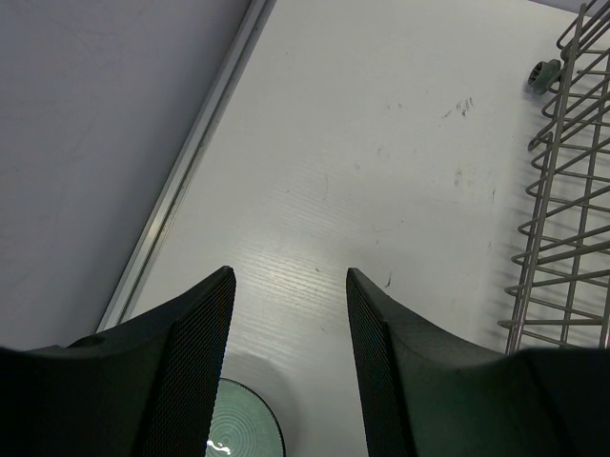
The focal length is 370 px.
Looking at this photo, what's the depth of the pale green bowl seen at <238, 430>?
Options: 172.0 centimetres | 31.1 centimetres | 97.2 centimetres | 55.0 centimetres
31.1 centimetres
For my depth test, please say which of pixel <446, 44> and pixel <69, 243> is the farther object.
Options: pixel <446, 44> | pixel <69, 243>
pixel <446, 44>
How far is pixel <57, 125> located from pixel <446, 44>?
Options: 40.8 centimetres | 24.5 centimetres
40.8 centimetres
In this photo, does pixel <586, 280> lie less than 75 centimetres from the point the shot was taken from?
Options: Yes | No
Yes
